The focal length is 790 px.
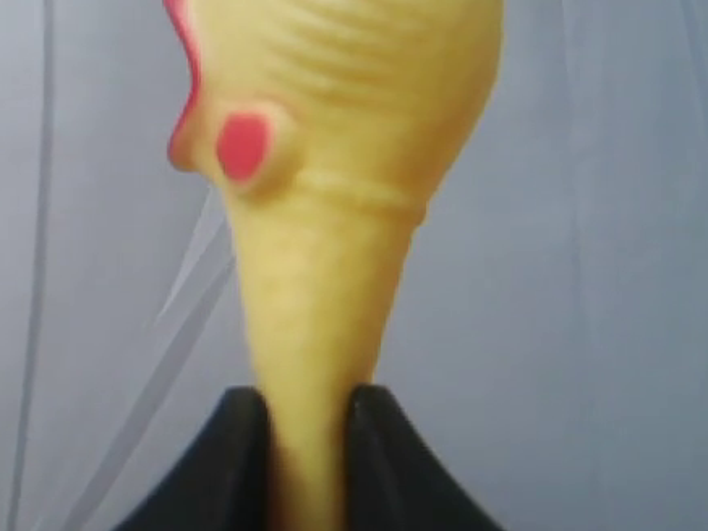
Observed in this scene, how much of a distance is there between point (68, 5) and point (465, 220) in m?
0.266

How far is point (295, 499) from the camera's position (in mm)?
110

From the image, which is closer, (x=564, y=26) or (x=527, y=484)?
(x=527, y=484)

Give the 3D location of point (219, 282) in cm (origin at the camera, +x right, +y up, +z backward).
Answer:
(-6.7, -0.9, -39.7)

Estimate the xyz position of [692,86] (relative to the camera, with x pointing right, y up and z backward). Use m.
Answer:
(0.277, 0.148, -0.676)

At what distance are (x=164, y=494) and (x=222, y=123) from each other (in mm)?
52

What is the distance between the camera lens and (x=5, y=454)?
1.087 ft

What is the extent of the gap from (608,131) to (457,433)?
0.262 m

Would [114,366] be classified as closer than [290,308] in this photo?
No

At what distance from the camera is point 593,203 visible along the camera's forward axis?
586 mm

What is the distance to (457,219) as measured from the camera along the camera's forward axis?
1.644ft

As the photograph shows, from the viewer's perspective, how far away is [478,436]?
498 millimetres

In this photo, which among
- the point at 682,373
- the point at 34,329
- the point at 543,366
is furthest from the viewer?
the point at 682,373

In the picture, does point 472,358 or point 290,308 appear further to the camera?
point 472,358

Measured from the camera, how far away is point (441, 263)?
1.607 feet

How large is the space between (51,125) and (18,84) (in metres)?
0.022

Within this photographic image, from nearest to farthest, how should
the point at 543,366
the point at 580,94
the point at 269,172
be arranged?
the point at 269,172
the point at 543,366
the point at 580,94

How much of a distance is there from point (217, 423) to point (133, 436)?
0.929 ft

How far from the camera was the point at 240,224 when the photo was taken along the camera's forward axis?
0.113m

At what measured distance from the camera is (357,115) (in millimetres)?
107

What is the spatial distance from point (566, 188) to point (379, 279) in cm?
48.0

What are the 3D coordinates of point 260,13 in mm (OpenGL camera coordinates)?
(-13, 34, -107)

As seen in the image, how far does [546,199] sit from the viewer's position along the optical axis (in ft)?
1.820
